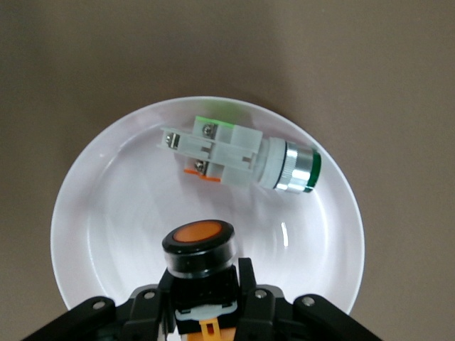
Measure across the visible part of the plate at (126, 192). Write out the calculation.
Physical size ≈ 17.1 cm
Edges: (56, 201), (356, 206)
Size in pixels = √((356 - 56)² + (206 - 201)²) = 300 px
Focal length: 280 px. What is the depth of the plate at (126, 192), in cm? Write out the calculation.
Depth = focal length × physical size / size in pixels = 280 × 17.1 / 300 = 16.0 cm
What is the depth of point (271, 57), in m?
0.159
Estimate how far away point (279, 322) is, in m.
0.105
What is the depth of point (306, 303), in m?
0.106
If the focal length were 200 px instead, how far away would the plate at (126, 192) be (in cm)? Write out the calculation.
Depth = focal length × physical size / size in pixels = 200 × 17.1 / 300 = 11.4 cm
